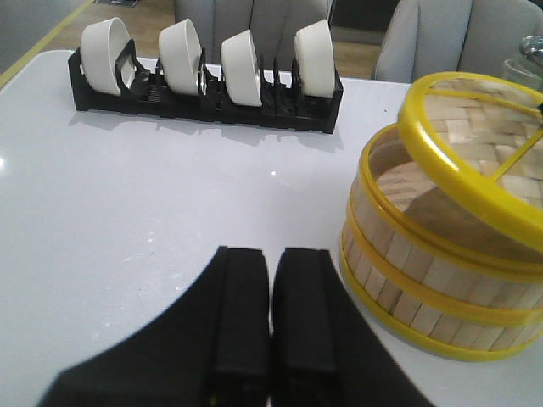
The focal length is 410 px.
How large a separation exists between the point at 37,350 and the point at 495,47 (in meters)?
1.096

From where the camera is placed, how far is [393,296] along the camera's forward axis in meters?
0.383

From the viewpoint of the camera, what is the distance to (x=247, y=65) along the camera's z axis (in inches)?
24.07

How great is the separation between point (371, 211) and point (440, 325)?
0.380 feet

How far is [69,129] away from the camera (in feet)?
1.966

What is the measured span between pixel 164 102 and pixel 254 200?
0.780 ft

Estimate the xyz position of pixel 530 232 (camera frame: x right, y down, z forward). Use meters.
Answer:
(0.161, 0.030, 0.261)

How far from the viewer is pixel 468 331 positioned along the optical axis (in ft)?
1.189

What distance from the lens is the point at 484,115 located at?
1.192 ft

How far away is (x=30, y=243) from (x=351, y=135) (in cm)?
48.0

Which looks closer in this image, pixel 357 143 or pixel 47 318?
pixel 47 318

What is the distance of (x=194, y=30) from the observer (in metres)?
0.678

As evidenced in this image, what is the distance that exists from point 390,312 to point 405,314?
0.016m

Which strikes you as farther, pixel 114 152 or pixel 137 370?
pixel 114 152

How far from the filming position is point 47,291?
0.389 metres

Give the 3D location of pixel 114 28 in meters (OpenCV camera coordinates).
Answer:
(-0.235, -0.233, 0.624)

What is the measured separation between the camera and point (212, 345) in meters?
0.075

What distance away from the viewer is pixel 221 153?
23.64 inches

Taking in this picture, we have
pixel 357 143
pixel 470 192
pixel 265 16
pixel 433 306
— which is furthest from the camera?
pixel 265 16

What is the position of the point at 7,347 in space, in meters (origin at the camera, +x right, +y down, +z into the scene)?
(-0.217, 0.133, 0.343)

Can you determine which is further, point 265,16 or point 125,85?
point 265,16

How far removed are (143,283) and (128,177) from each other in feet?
0.566

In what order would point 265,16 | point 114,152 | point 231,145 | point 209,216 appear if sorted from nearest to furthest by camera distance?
point 209,216, point 114,152, point 231,145, point 265,16
